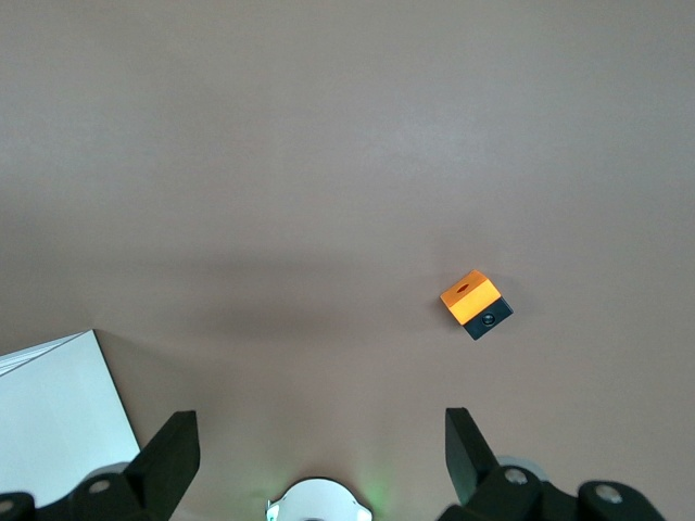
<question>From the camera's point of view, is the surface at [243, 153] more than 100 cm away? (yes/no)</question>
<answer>no</answer>
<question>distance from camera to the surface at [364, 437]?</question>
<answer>73.3 cm</answer>
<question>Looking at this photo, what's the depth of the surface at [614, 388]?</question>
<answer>70.1 cm</answer>
